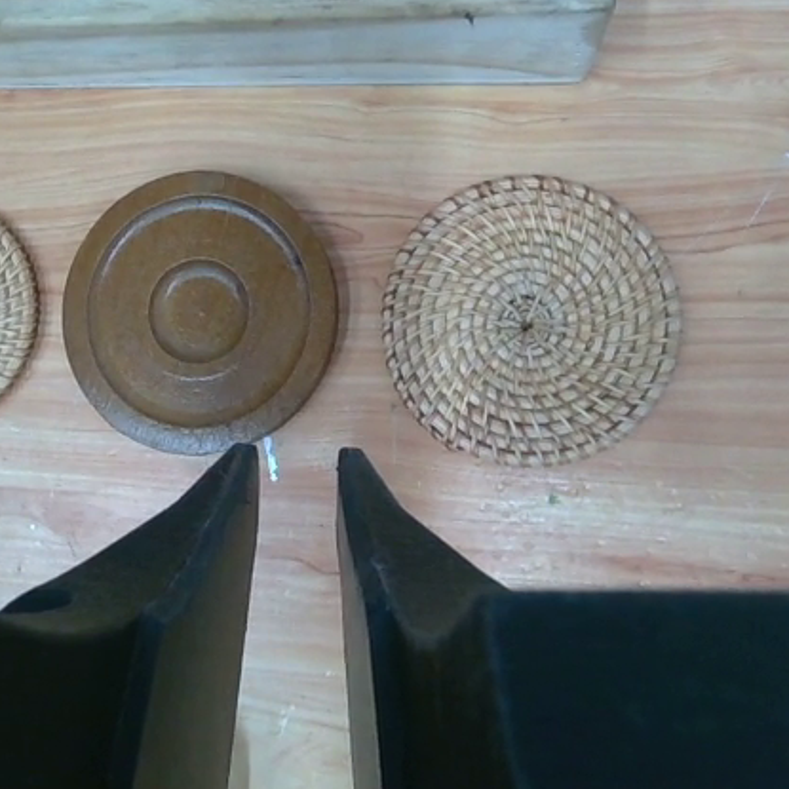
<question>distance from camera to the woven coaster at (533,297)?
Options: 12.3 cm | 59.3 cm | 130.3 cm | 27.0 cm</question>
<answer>27.0 cm</answer>
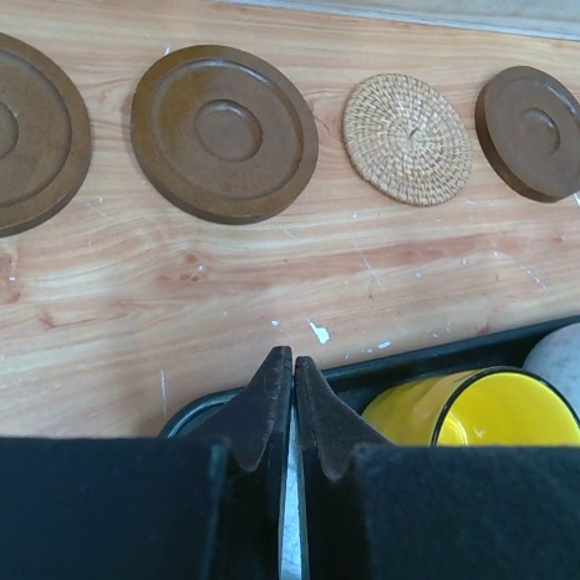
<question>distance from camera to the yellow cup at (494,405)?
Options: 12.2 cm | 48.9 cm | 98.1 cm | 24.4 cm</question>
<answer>24.4 cm</answer>
